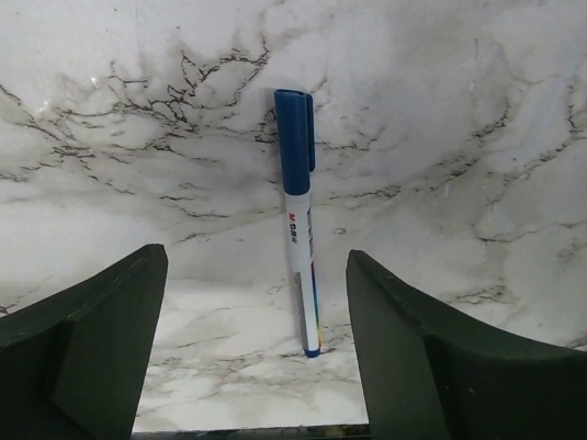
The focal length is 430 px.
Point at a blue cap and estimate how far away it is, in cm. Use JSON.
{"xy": [294, 105], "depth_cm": 15.6}
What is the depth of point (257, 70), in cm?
15.5
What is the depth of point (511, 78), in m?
0.167
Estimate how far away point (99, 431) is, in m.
0.097
